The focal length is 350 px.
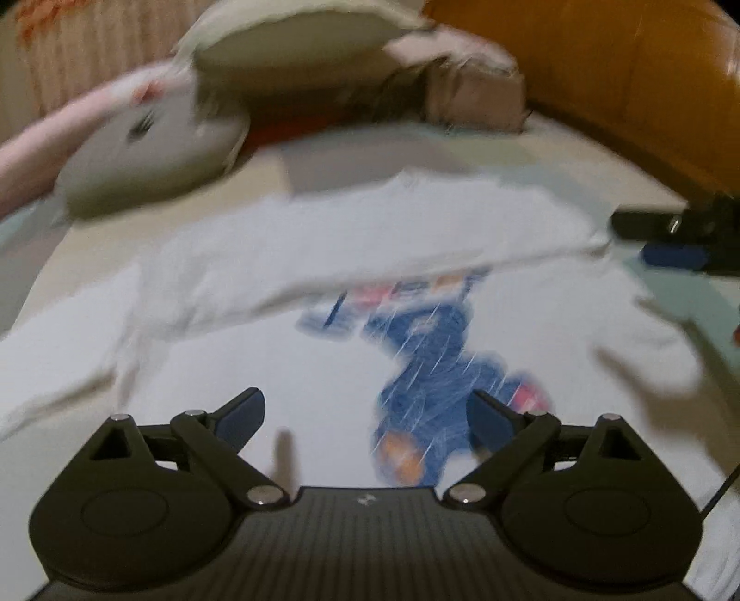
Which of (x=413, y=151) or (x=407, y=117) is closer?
(x=413, y=151)

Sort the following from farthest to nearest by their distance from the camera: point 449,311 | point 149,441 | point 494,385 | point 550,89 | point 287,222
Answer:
point 550,89 → point 287,222 → point 449,311 → point 494,385 → point 149,441

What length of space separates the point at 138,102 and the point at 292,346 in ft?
2.09

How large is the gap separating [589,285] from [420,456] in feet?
0.67

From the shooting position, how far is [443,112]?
0.57m

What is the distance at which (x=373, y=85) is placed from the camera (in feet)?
2.03

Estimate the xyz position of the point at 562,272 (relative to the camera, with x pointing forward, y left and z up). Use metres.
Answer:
(0.254, -0.165, 0.032)

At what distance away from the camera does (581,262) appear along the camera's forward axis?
261 mm

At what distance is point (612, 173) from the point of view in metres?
0.48

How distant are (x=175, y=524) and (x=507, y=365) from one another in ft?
0.64

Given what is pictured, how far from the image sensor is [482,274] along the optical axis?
254 mm

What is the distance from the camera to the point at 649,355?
193 mm

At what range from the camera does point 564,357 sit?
199mm

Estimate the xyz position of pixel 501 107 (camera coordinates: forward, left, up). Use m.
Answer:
(0.552, -0.265, 0.401)

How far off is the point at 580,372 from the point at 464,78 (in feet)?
1.94

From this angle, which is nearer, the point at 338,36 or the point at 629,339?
the point at 629,339

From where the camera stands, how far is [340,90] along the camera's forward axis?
606 millimetres

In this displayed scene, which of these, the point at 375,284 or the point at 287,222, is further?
the point at 287,222

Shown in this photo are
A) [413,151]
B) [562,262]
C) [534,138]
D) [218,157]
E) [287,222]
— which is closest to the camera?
[562,262]

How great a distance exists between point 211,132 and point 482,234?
392 millimetres

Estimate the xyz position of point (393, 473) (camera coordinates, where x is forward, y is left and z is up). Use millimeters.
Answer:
(153, -13, -78)

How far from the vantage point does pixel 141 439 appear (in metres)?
0.07

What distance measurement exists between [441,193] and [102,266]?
1.248ft
